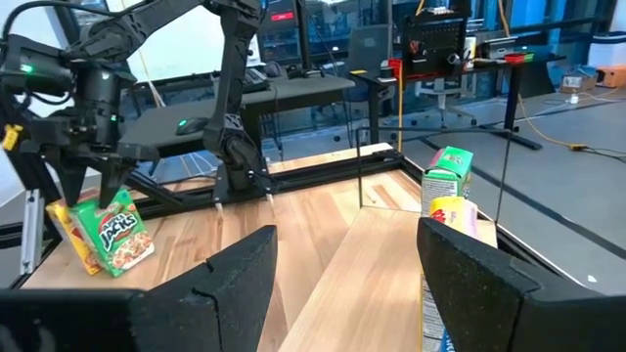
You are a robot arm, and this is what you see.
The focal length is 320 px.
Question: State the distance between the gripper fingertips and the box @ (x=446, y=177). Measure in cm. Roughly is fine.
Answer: 26 centimetres

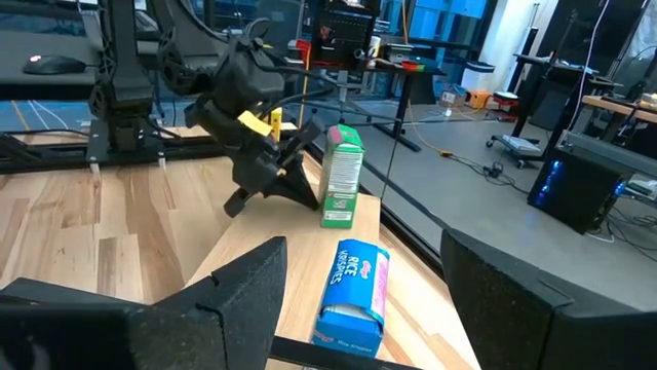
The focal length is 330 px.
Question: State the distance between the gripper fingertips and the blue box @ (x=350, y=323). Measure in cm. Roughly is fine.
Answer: 8 centimetres

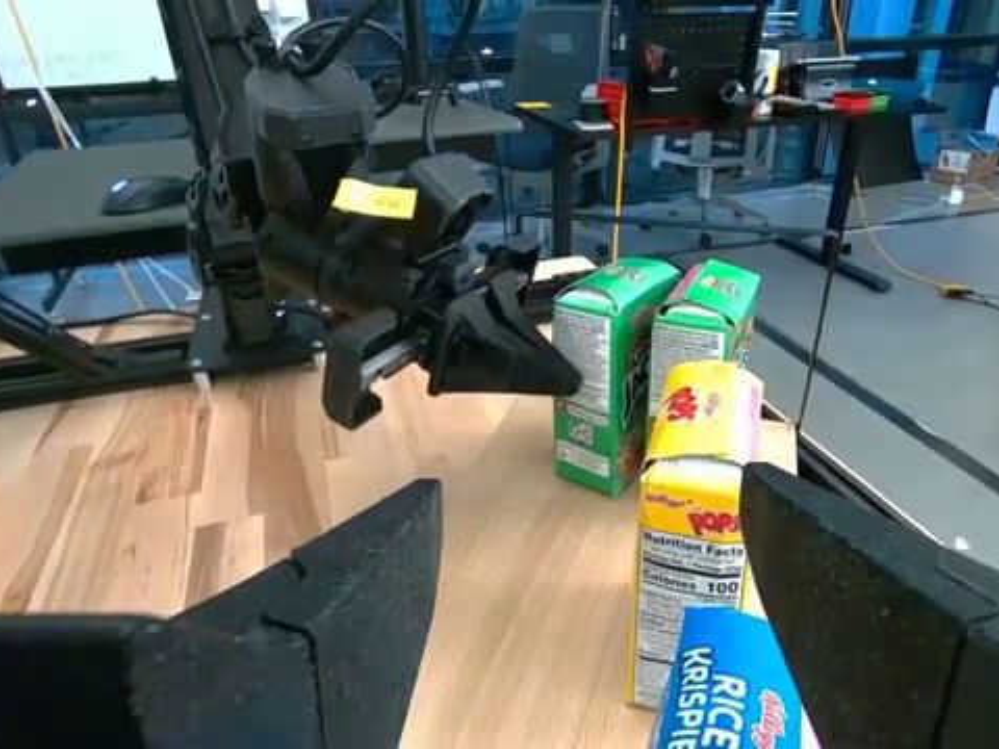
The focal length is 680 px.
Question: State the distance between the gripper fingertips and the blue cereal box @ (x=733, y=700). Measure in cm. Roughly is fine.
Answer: 7 centimetres

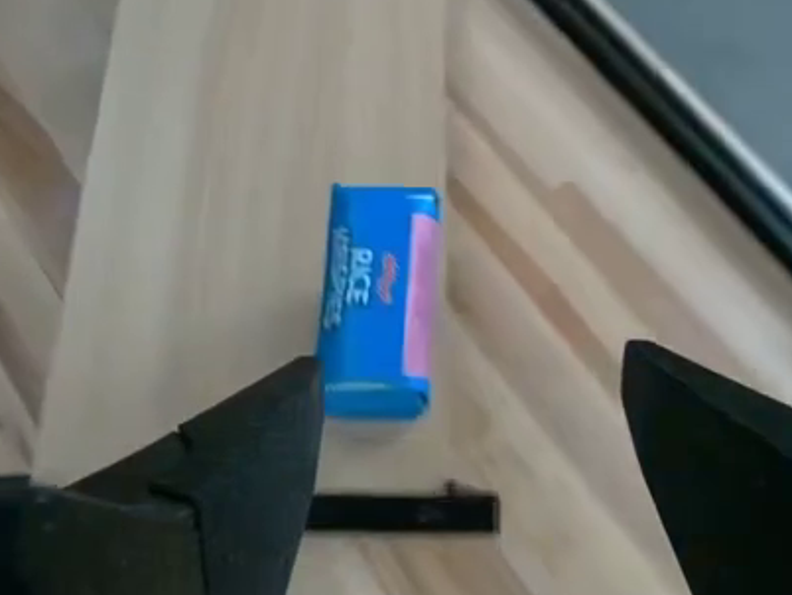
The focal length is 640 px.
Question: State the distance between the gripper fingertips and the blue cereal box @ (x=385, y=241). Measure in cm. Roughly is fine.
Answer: 10 centimetres

